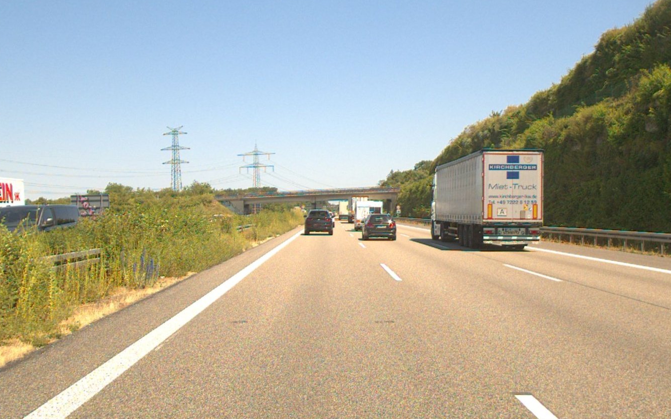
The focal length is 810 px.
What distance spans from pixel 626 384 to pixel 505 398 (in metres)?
1.37

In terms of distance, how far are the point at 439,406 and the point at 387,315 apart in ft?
19.0

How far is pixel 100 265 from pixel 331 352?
7.86 m

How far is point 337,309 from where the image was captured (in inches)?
512

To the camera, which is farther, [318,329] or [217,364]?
[318,329]

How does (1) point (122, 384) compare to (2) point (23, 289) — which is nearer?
(1) point (122, 384)

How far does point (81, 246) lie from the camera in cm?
1510

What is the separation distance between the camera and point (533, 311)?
42.5ft

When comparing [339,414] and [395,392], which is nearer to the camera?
[339,414]

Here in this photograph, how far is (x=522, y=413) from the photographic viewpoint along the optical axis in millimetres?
6286

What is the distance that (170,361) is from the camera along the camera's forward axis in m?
8.48

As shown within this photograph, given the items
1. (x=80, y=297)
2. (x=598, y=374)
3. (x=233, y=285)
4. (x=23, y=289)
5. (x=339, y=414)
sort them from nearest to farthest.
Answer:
(x=339, y=414)
(x=598, y=374)
(x=23, y=289)
(x=80, y=297)
(x=233, y=285)

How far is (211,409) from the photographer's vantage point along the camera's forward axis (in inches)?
248

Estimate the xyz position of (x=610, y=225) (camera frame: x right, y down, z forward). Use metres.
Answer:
(14.72, 0.81, 43.22)

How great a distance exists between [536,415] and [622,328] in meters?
5.22

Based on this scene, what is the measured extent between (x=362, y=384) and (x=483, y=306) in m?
6.61

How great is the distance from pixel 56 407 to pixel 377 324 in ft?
18.8

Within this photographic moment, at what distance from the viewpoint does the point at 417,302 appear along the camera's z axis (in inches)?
554

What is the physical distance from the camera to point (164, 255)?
777 inches

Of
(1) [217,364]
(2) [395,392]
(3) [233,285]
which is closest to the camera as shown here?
(2) [395,392]

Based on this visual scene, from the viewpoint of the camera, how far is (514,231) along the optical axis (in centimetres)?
3231

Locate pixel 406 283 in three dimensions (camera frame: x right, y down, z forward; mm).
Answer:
(1569, 1573, 18001)

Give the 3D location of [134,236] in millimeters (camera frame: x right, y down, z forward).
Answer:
(-4442, 564, 17926)
